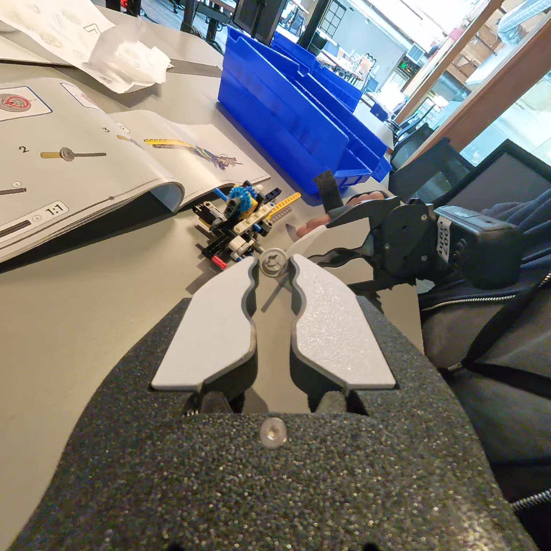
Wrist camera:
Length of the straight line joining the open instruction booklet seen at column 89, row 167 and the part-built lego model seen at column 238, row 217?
4.4in.

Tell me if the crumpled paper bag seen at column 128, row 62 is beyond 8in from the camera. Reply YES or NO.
YES.

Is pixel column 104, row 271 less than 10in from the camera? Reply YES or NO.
YES.

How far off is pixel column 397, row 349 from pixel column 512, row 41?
268.8in.

